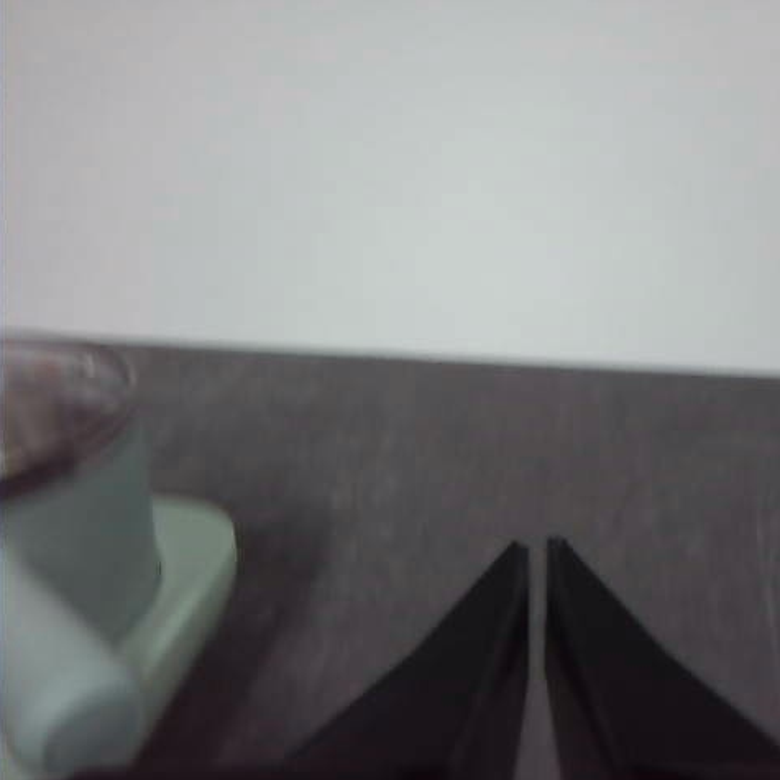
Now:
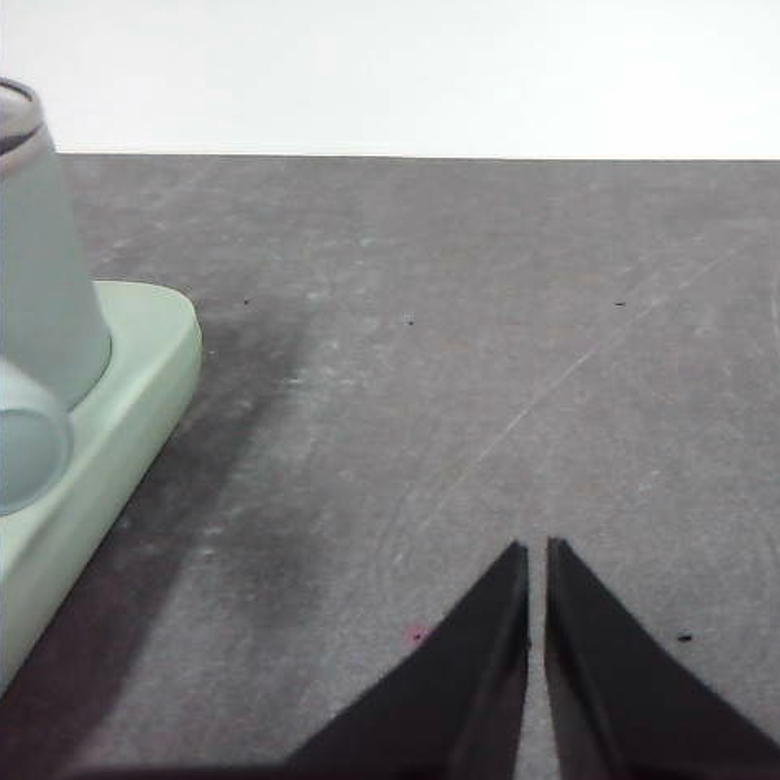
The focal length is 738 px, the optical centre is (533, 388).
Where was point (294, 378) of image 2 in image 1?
[314, 586]
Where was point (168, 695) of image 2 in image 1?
out of view
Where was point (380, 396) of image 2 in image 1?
[391, 610]
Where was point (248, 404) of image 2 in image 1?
[271, 611]
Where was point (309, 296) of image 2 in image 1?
[332, 500]
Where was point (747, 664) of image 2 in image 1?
out of view
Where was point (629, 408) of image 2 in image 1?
hidden
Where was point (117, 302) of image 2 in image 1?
[167, 524]
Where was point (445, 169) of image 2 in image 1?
[462, 372]
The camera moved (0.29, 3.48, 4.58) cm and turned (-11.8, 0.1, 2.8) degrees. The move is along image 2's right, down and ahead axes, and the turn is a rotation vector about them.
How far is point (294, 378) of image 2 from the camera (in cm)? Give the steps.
Same point in image 1: (314, 586)
Lens distortion: small
Without the rotation = (314, 586) rotated by (11.8, -0.1, -2.8) degrees = (326, 440)
Shift in y = 440 - 378 = 62 px
Pixels from centre = 440 - 388 = 52 px
Depth = (focal length * move down - pixels from centre * move ahead) / shift = (738 * 3.48 - 52 * 4.58) / 62 = (2568.24 - 238.16) / 62 = 2330.08 / 62 = 37.6 cm
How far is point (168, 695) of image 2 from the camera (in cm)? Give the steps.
Same point in image 1: out of view, so can't triangulate
Depth by eye ~ 22.7 cm
